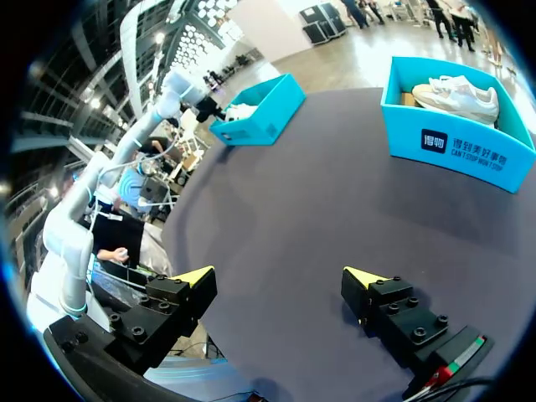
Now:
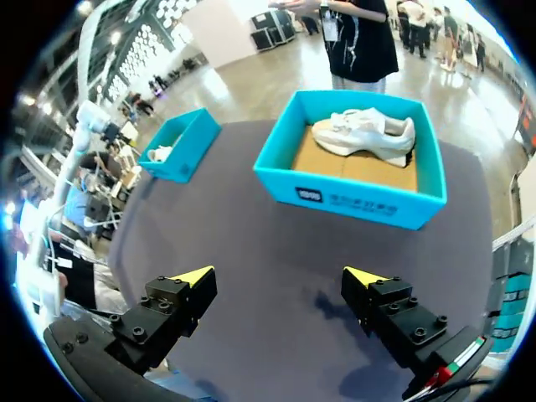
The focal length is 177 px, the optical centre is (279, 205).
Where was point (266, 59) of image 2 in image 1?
[322, 53]
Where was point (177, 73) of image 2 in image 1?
[232, 68]
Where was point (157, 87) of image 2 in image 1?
[212, 82]
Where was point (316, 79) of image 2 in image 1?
[375, 71]
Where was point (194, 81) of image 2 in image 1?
[250, 76]
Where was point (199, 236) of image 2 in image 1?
[294, 195]
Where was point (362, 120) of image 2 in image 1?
[456, 85]
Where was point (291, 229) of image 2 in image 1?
[411, 184]
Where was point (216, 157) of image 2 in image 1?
[307, 120]
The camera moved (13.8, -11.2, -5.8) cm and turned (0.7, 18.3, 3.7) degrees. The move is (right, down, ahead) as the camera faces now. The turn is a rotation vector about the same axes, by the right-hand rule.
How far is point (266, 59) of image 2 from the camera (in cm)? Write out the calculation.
Same point in image 1: (322, 53)
Lens distortion: too large to triangulate
Depth by eye ≈ 331.9 cm
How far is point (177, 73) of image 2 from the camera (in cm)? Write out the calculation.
Same point in image 1: (232, 68)
Lens distortion: too large to triangulate
Depth by eye ≈ 459.3 cm
